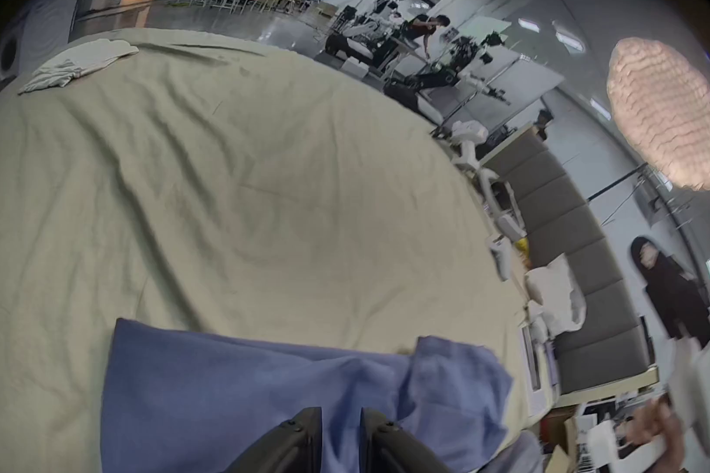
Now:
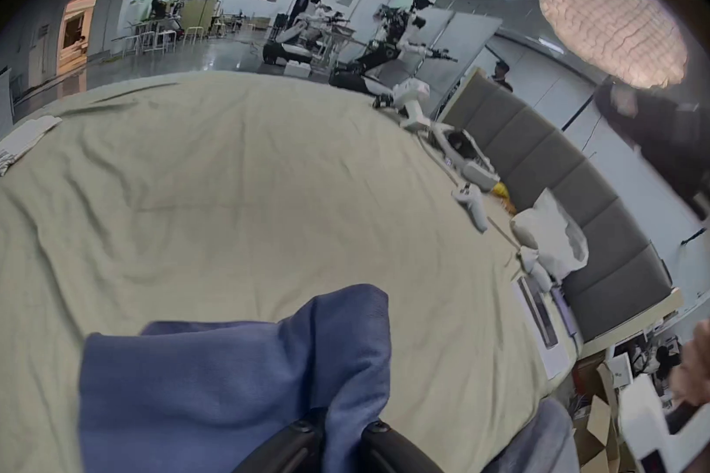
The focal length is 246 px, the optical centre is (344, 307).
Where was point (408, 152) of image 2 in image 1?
[459, 192]
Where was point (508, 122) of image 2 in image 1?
[545, 183]
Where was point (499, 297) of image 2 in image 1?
[506, 340]
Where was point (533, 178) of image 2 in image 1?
[554, 241]
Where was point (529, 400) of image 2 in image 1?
[513, 428]
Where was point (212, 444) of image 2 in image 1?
[320, 421]
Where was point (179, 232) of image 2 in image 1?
[287, 222]
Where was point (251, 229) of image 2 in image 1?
[348, 239]
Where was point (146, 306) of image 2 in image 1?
[259, 288]
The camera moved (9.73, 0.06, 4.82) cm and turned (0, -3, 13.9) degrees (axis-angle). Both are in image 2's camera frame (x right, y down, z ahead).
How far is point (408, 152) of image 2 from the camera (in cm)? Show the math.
Same point in image 1: (459, 192)
Lens distortion: too large to triangulate
Estimated depth: about 53.3 cm
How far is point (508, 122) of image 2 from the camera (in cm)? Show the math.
Same point in image 1: (545, 183)
Lens distortion: too large to triangulate
Estimated depth: about 61.6 cm
